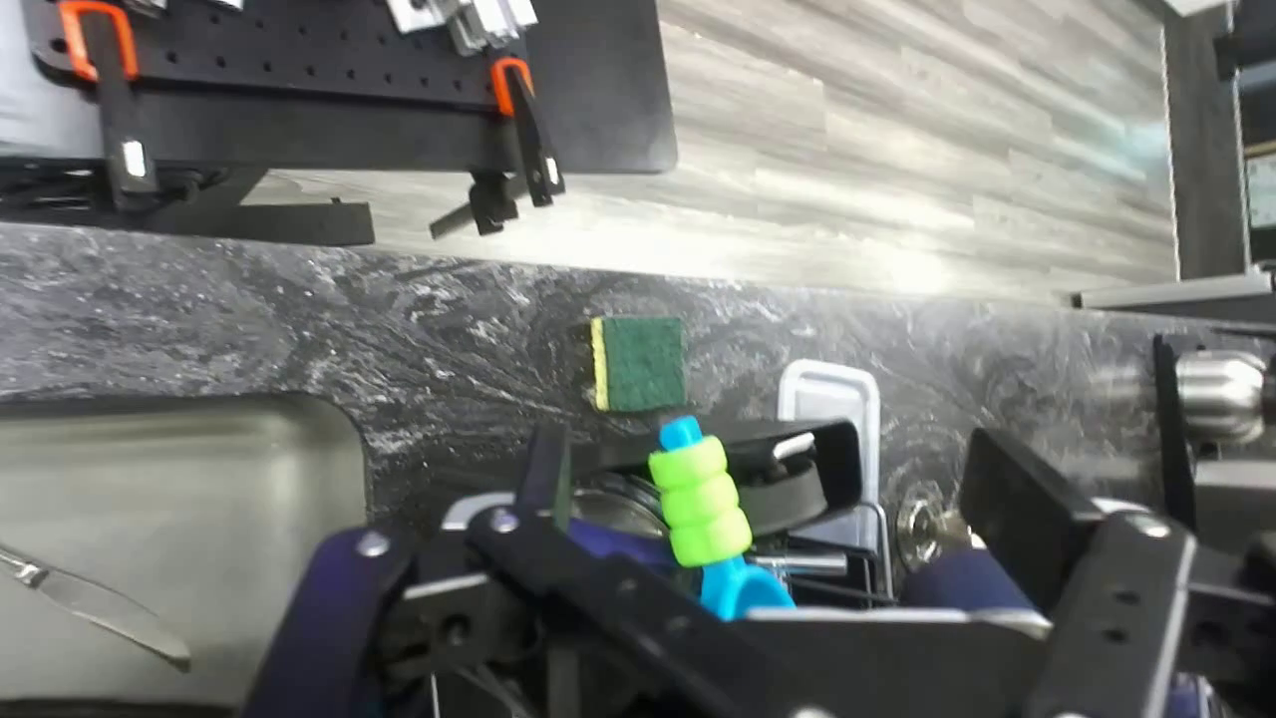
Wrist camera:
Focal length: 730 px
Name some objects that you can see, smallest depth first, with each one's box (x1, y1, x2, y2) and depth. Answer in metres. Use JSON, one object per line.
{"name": "orange black clamp", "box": [59, 0, 159, 211], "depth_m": 0.386}
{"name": "metal knife", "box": [0, 547, 190, 671], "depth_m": 0.468}
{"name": "stainless steel sink", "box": [0, 395, 365, 706], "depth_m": 0.507}
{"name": "orange black clamp", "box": [491, 57, 565, 206], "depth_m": 0.557}
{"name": "green sponge", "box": [591, 317, 686, 412], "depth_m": 0.569}
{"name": "black table", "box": [0, 0, 676, 174], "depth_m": 0.629}
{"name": "white plastic tray", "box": [778, 359, 880, 552], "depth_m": 0.711}

